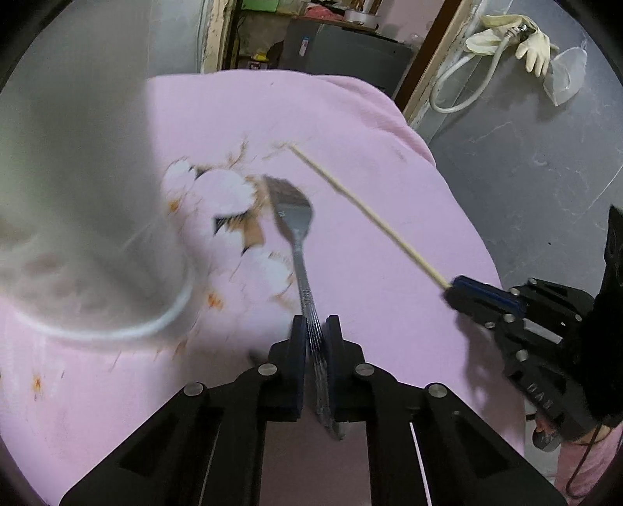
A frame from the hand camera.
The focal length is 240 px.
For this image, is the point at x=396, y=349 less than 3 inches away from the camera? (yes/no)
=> no
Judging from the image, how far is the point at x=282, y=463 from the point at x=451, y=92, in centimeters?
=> Somewhere around 101.9 centimeters.
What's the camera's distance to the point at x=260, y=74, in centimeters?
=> 27.0 centimeters.
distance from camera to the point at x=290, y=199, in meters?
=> 0.164 meters or so.
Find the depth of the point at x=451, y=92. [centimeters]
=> The camera is 59.1 centimeters from the point at x=451, y=92.
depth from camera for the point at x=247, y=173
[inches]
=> Its depth is about 6.6 inches.
